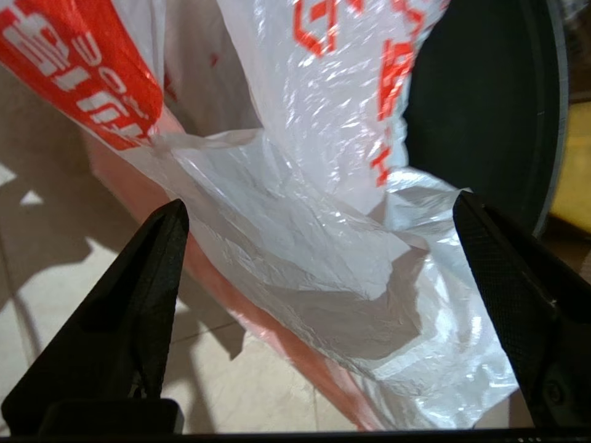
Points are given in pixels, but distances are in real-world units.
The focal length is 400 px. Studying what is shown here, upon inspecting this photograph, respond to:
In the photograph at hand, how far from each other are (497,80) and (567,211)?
1.714 ft

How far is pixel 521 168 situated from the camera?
300 mm

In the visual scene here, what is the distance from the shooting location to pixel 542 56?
0.272 m

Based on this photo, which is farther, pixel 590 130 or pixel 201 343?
pixel 590 130

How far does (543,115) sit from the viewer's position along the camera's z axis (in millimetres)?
282

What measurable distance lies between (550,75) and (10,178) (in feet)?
1.385

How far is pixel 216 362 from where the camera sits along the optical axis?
458 millimetres

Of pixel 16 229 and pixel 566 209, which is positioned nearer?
pixel 16 229

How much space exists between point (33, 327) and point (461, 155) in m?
0.404

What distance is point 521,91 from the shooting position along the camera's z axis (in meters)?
0.287

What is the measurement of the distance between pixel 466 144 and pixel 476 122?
1.9 cm

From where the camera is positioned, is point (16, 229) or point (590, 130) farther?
point (590, 130)

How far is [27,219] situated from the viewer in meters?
0.343

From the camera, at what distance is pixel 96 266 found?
378 millimetres

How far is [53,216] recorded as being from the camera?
1.162 ft

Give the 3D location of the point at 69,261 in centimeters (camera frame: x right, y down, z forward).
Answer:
(-21.0, 3.7, 36.5)

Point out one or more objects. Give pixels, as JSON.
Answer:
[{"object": "new bag", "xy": [316, 234]}]

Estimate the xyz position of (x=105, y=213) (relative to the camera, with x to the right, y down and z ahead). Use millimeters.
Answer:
(-182, -8, 378)
